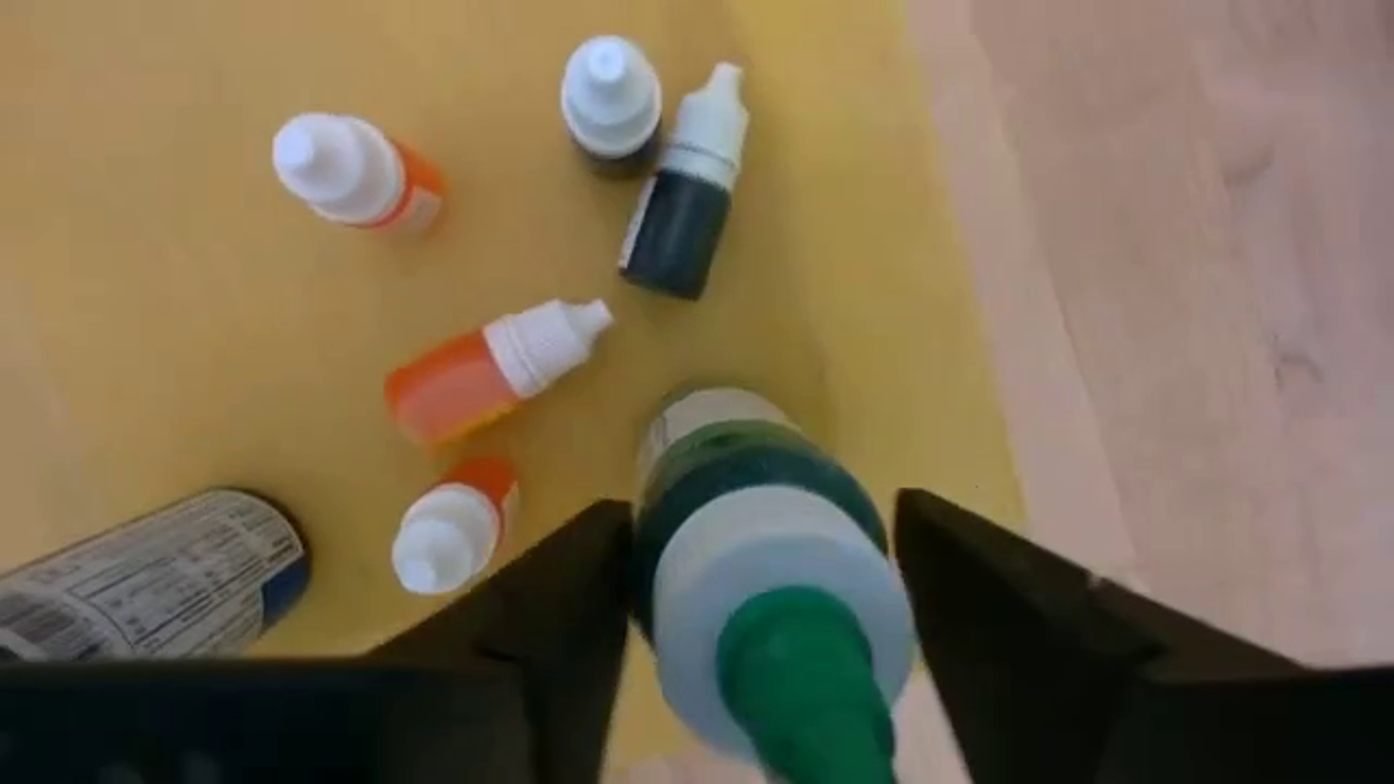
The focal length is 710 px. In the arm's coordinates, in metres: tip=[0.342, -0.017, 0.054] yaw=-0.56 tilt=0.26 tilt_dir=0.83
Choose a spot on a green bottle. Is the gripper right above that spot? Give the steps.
Green bottle: pixel (761, 554)
Going straight down, the gripper lands at: (769, 515)
Offset right in the picture ≈ -0.006 m
Offset up in the picture ≈ 0.007 m (measured parallel to the ground, though from here the point appears below the landing spot)
Picture right, in the arm's axes = (cos(yaw), sin(yaw)) = (cos(-0.56), sin(-0.56)) = (0.847, -0.531)
Picture up, in the arm's axes = (-sin(yaw), cos(yaw)) = (0.531, 0.847)
Move = offset right × picture right + offset up × picture up = -0.006 × (0.847, -0.531) + 0.007 × (0.531, 0.847) = (-0.001, 0.009) m
Goal = tip + move = (0.342, -0.017) + (-0.001, 0.009) = (0.341, -0.008) m
Distance to move = √((-0.001)² + 0.009²) = 0.009 m
Lined up (within 0.02 m)? 0.009 < 0.02, so yes
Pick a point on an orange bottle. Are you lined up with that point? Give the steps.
Orange bottle: pixel (491, 364)
Going straight down, the gripper lands at: (769, 515)
Offset right in the picture ≈ -0.052 m
Offset up in the picture ≈ 0.021 m
Picture right, in the arm's axes = (cos(yaw), sin(yaw)) = (cos(-0.56), sin(-0.56)) = (0.847, -0.531)
Picture up, in the arm's axes = (-sin(yaw), cos(yaw)) = (0.531, 0.847)
Move = offset right × picture right + offset up × picture up = -0.052 × (0.847, -0.531) + 0.021 × (0.531, 0.847) = (-0.033, 0.045) m
Goal = tip + move = (0.342, -0.017) + (-0.033, 0.045) = (0.309, 0.028) m
Distance to move = √((-0.033)² + 0.045²) = 0.056 m
Lined up (within 0.02 m)? 0.056 ≥ 0.02, so no
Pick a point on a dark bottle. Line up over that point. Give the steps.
Dark bottle: pixel (687, 207)
Going straight down, the gripper lands at: (769, 515)
Offset right in the picture ≈ -0.012 m
Offset up in the picture ≈ 0.054 m
Picture right, in the arm's axes = (cos(yaw), sin(yaw)) = (cos(-0.56), sin(-0.56)) = (0.847, -0.531)
Picture up, in the arm's axes = (-sin(yaw), cos(yaw)) = (0.531, 0.847)
Move = offset right × picture right + offset up × picture up = -0.012 × (0.847, -0.531) + 0.054 × (0.531, 0.847) = (0.019, 0.052) m
Goal = tip + move = (0.342, -0.017) + (0.019, 0.052) = (0.361, 0.035) m
Distance to move = √(0.019² + 0.052²) = 0.055 m
Already lined up (within 0.02 m)? 0.055 ≥ 0.02, so no
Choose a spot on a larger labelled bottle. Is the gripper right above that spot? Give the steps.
Larger labelled bottle: pixel (151, 571)
Going straight down, the gripper lands at: (769, 515)
Offset right in the picture ≈ -0.102 m
Offset up in the picture ≈ -0.012 m
Picture right, in the arm's axes = (cos(yaw), sin(yaw)) = (cos(-0.56), sin(-0.56)) = (0.847, -0.531)
Picture up, in the arm's axes = (-sin(yaw), cos(yaw)) = (0.531, 0.847)
Move = offset right × picture right + offset up × picture up = -0.102 × (0.847, -0.531) + (-0.012) × (0.531, 0.847) = (-0.093, 0.044) m
Goal = tip + move = (0.342, -0.017) + (-0.093, 0.044) = (0.249, 0.027) m
Distance to move = √((-0.093)² + 0.044²) = 0.103 m
Lined up (within 0.02 m)? 0.103 ≥ 0.02, so no
